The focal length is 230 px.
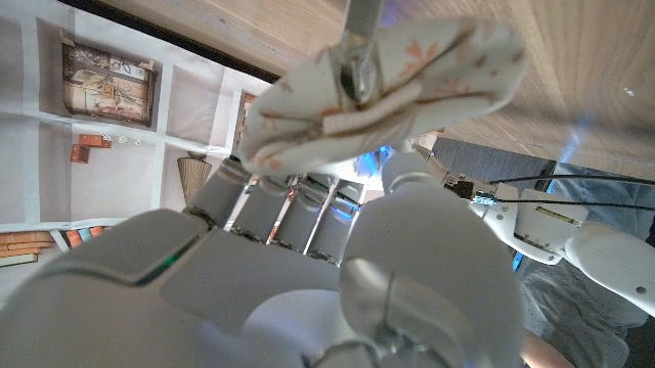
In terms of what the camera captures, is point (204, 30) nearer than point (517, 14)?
No

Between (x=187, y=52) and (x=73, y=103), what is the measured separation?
0.227 m

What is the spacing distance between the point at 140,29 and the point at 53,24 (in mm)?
120

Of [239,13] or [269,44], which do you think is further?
[269,44]

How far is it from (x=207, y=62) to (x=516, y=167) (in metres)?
1.869

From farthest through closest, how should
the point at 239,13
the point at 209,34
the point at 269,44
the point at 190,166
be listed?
the point at 190,166, the point at 209,34, the point at 269,44, the point at 239,13

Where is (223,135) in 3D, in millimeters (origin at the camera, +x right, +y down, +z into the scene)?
(-258, -130, 589)

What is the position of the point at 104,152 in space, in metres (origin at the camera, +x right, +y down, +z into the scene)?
(-0.465, -0.073, 0.484)

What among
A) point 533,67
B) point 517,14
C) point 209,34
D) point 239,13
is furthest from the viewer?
point 209,34

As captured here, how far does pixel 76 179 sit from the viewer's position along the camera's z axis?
1.533ft

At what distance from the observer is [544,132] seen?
0.391 meters

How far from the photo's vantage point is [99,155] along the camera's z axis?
481mm

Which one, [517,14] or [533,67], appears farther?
[533,67]

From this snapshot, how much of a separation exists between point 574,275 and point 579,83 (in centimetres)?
102.3

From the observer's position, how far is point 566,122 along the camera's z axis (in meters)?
0.310

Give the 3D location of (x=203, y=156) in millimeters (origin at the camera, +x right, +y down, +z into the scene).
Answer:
(-305, -77, 578)

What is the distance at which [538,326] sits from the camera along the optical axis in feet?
2.806

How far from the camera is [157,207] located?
0.571 meters

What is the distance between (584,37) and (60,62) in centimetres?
70.1

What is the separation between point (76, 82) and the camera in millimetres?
422

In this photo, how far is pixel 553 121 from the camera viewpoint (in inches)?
12.70

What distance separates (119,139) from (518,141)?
90.6 cm

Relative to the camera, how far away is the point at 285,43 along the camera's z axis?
34.1 centimetres
